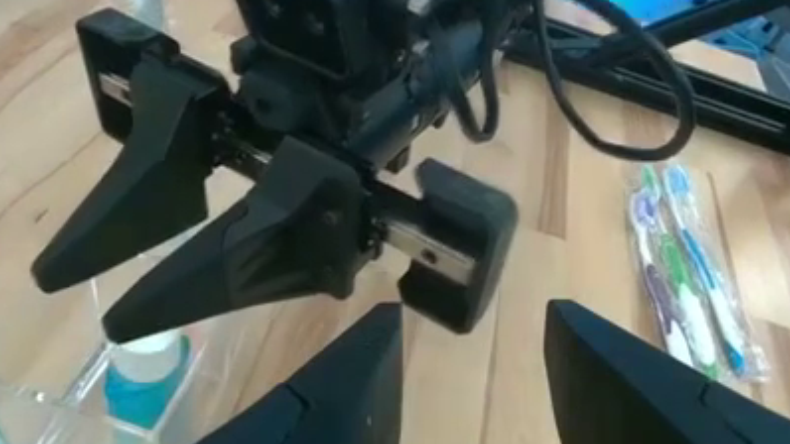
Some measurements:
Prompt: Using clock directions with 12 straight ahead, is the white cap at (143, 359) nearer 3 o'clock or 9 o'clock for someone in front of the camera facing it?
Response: 3 o'clock

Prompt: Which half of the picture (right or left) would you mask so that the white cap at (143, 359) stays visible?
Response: right

